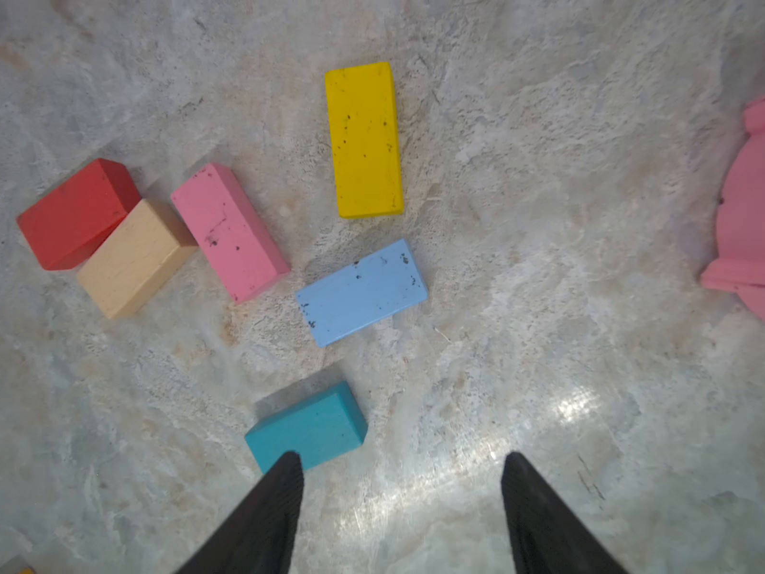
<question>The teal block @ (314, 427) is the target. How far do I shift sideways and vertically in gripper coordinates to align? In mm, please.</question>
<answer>Left: 48 millimetres, down: 47 millimetres</answer>
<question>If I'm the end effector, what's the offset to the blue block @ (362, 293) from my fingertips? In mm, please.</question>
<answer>Left: 22 millimetres, up: 15 millimetres, forward: 76 millimetres</answer>
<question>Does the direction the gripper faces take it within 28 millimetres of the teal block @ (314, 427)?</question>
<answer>Nope</answer>
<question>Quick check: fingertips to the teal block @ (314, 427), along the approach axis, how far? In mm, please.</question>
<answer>Roughly 56 millimetres</answer>
